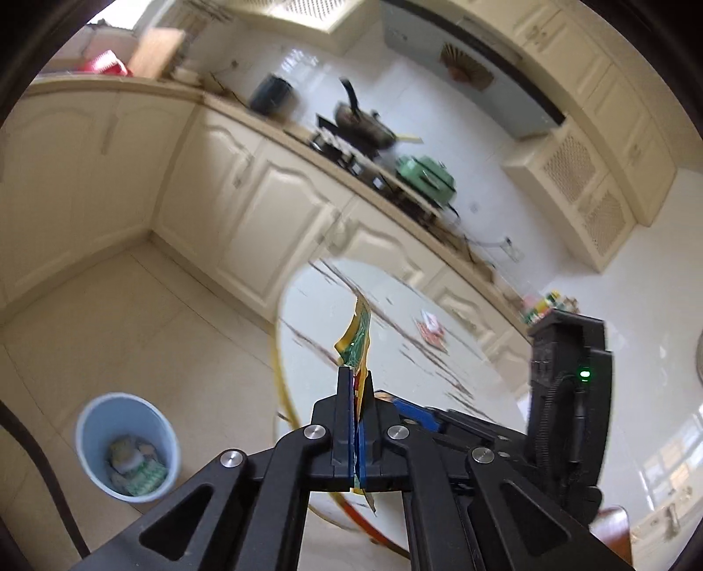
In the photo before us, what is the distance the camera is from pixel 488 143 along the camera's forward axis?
119.5cm

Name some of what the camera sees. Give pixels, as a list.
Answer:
- round marble table (395, 352)
- light blue trash bin (127, 444)

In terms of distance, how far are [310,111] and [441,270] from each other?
1.182m

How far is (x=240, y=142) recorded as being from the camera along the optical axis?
3.075 ft

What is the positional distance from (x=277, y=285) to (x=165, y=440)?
827mm

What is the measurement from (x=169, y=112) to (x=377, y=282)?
99.4cm

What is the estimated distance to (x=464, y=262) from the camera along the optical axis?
1015mm

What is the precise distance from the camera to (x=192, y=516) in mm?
45

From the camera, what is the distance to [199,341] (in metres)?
0.921

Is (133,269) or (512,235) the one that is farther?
(512,235)

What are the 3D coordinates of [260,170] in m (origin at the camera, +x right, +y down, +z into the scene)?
(-0.371, -0.559, 0.987)

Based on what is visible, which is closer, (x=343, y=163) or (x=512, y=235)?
(x=343, y=163)

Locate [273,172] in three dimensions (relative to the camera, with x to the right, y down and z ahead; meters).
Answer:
(-0.313, -0.540, 0.983)

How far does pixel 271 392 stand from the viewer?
98.1cm

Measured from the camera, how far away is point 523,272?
148.6 centimetres

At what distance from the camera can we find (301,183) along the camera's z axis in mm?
989

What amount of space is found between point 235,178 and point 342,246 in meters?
0.563
